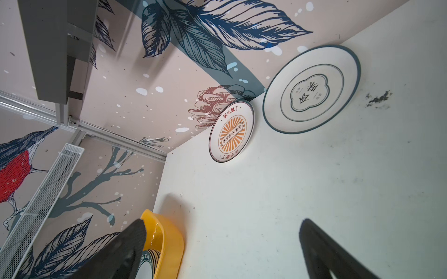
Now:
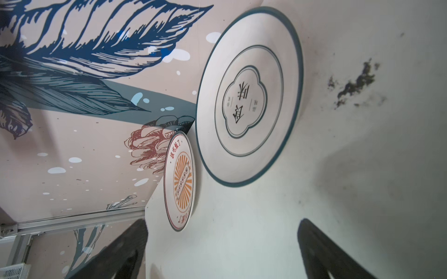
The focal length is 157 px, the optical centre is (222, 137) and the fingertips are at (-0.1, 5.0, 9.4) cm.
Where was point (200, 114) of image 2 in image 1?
[270, 92]
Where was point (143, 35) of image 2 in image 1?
[265, 31]
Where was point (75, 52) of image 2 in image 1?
[223, 24]
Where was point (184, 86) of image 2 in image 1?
[264, 71]
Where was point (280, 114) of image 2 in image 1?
[335, 104]
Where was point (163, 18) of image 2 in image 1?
[282, 27]
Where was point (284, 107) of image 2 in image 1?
[338, 101]
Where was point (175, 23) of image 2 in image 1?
[286, 32]
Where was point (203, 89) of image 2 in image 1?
[278, 77]
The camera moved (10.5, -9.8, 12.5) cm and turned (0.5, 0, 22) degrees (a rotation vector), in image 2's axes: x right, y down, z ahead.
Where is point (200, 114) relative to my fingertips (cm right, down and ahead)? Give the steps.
Match in image 1: (270, 92)
Lens distortion: small
Corrected for the turn = (270, 92) rotated by (-0.5, 0, -22) degrees = (250, 79)
Parallax in x = 250 − 200 = 50 px
Pixels from centre = 250 − 222 = 28 px
Depth = (focal length × move right − pixels from centre × move ahead) ÷ parallax = (157 × 10.5 − 28 × 12.5) ÷ 50 = (1648.5 − 350) ÷ 50 = 1298.5 ÷ 50 = 26.0 cm
Right of the camera ≈ -3.7 cm
Down from the camera ≈ -3.6 cm
From the fingertips = (right, down, depth) − fingertips = (-3.7, -3.6, 26.0) − (-0.1, 5.0, 9.4) = (-3.6, -8.6, 16.6) cm
Between the fingers? no
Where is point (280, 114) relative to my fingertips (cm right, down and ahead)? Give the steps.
Match in image 1: (335, 104)
Lens distortion: small
Corrected for the turn = (335, 104) rotated by (-0.5, 0, -22) degrees = (314, 66)
Parallax in y = 66 − 114 = -48 px
Pixels from centre = 66 − 137 = -71 px
Depth = (focal length × move down − pixels from centre × move ahead) ÷ parallax = (157 × (-9.8) − (-71) × 12.5) ÷ (-48) = (-1538.6 − (-887.5)) ÷ (-48) = -651.1 ÷ (-48) = 13.6 cm
Right of the camera = (x − centre x) × depth ÷ focal length = (280 − 222) × 13.6 ÷ 157 = 5.0 cm
Down from the camera = (y − centre y) × depth ÷ focal length = (114 − 137) × 13.6 ÷ 157 = -2.0 cm
From the fingertips = (right, down, depth) − fingertips = (5.0, -2.0, 13.6) − (-0.1, 5.0, 9.4) = (5.1, -7.0, 4.2) cm
Between the fingers? no
